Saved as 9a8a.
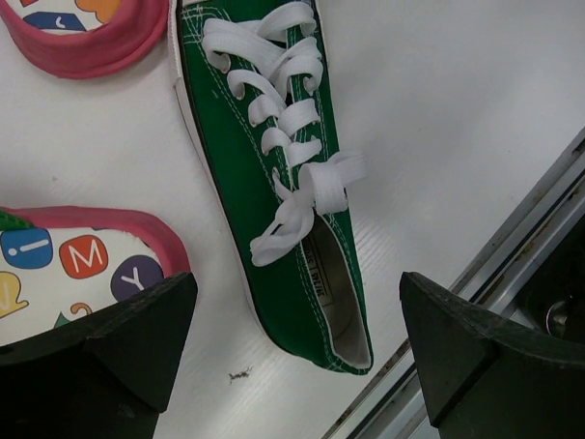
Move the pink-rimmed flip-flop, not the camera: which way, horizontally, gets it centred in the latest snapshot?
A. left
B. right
B

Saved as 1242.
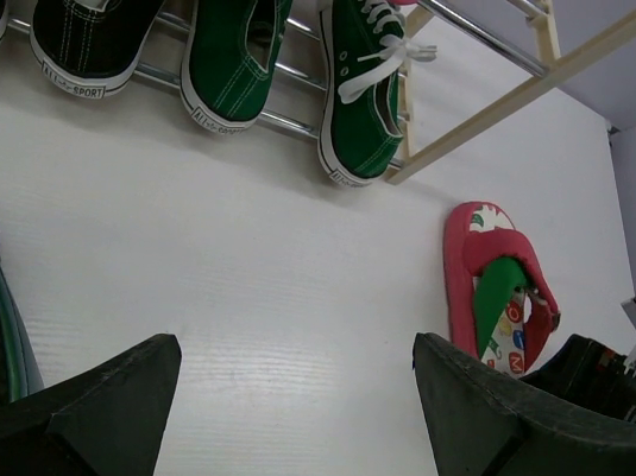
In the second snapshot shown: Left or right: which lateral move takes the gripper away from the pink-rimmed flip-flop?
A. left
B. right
A

